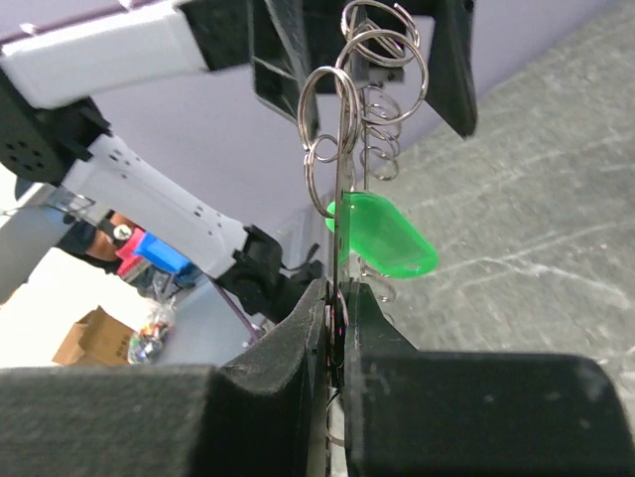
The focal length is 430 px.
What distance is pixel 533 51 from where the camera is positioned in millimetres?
656

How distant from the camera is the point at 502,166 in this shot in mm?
533

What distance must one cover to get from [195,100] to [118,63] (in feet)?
1.21

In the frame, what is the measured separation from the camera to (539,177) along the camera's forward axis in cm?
47.4

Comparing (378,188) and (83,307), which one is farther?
(83,307)

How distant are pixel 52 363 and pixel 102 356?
0.32 meters

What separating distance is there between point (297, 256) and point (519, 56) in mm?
497

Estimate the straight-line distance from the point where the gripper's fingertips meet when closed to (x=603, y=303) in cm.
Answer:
29.3

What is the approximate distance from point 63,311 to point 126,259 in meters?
1.77

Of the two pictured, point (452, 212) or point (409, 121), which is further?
point (409, 121)

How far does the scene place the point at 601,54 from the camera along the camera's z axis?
53.3 cm

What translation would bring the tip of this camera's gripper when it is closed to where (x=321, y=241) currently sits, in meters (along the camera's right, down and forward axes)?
(0.000, -0.012, 0.591)

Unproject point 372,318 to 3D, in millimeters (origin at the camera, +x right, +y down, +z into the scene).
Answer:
(13, 19, 103)

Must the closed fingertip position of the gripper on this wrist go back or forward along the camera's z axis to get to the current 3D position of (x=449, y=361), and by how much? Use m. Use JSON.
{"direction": "back", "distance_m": 0.116}

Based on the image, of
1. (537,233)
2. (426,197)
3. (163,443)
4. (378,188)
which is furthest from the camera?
(378,188)

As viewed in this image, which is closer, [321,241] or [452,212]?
[452,212]

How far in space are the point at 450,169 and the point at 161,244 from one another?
818 millimetres

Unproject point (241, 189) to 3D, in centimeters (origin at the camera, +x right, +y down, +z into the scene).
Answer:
(-14.3, -9.4, 84.8)

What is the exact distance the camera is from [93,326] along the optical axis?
2704 millimetres

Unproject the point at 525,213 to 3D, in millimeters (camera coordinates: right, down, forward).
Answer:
(231, -28, 457)

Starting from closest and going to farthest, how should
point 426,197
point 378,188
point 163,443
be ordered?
point 163,443
point 426,197
point 378,188

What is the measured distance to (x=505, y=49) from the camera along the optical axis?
0.66 meters

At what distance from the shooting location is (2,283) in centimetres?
90.9

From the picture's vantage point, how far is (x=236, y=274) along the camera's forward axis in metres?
0.55

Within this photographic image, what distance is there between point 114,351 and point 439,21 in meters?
2.92

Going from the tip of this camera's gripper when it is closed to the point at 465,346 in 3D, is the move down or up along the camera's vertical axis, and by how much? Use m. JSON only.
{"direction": "down", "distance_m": 0.086}

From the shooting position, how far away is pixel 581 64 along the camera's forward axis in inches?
21.69
